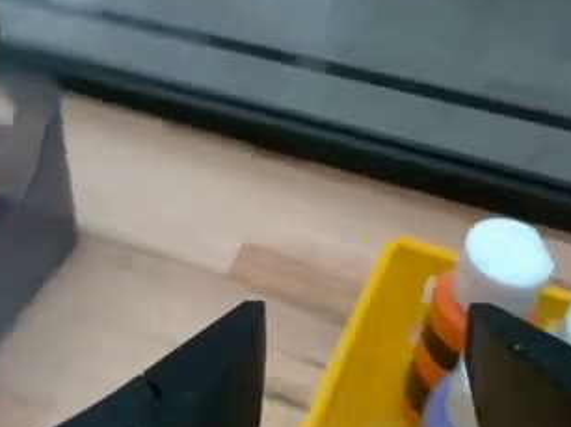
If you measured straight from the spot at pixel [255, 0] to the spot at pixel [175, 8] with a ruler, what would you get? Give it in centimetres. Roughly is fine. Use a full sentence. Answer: Measured point to point, the spot at pixel [255, 0] and the spot at pixel [175, 8] are 31 cm apart.
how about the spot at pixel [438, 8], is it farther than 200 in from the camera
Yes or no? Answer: No.
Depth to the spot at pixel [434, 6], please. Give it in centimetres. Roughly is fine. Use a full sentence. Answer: The z-distance from the camera to the spot at pixel [434, 6] is 240 cm.
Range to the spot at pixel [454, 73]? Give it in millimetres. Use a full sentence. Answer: Looking through the camera, the spot at pixel [454, 73] is about 2063 mm away.
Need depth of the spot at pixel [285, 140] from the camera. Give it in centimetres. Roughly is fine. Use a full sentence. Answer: Seen from the camera, the spot at pixel [285, 140] lies at a depth of 36 cm.
